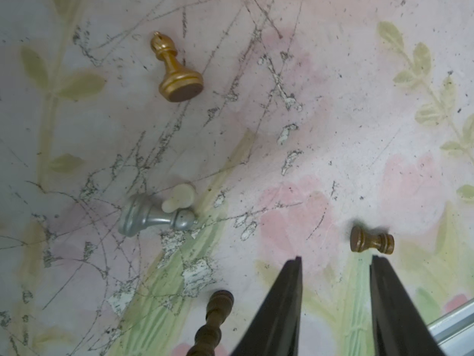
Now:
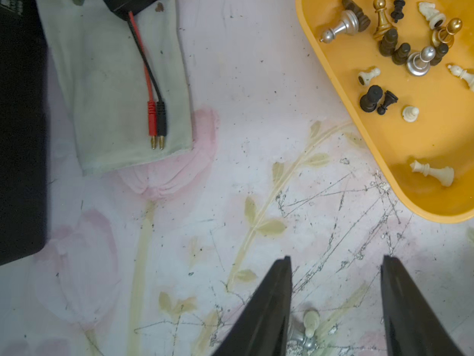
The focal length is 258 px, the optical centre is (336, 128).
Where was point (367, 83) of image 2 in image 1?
out of view
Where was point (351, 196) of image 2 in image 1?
[198, 13]
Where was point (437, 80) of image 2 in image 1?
out of view
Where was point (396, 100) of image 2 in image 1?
out of view
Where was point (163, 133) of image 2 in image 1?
out of view
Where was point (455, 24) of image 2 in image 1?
out of view
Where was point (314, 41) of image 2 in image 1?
out of view
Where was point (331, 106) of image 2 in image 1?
out of view
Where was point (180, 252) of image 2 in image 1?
out of view
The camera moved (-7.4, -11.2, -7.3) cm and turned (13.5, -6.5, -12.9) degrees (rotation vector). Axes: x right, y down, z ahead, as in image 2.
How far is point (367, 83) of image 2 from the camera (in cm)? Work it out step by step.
Match in image 1: out of view, so can't triangulate
Estimated depth ≈ 26.7 cm
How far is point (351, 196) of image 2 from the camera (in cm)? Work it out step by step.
Match in image 1: (198, 13)
Lens distortion: small, but non-square pixels can throw off triangulation
Estimated depth ≈ 26.8 cm
